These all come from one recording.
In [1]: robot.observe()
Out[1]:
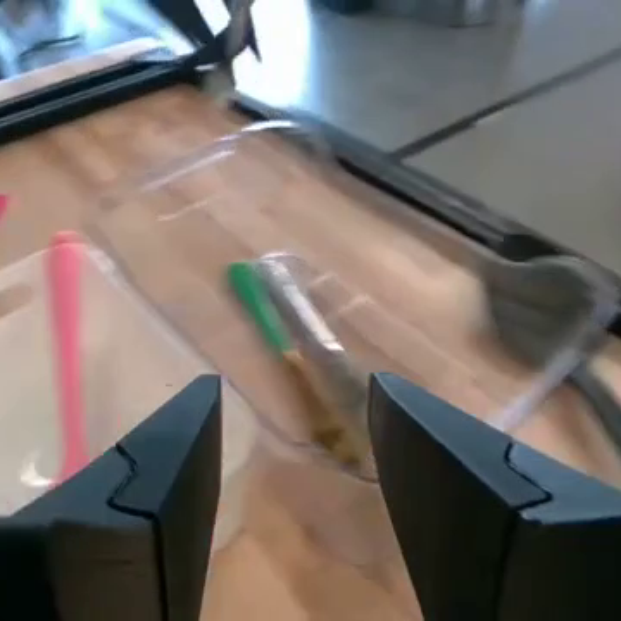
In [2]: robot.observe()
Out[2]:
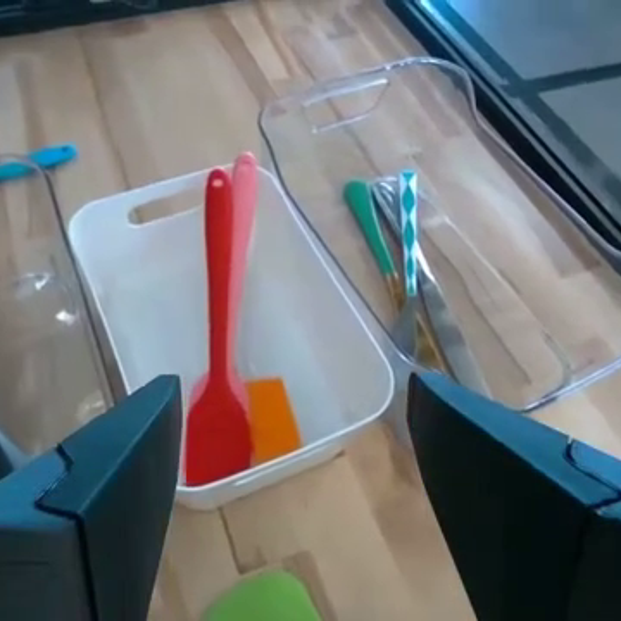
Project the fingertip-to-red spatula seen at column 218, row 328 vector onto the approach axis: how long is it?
229 mm.

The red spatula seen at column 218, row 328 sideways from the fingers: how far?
32 mm left.

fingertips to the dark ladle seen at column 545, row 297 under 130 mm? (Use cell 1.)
No.

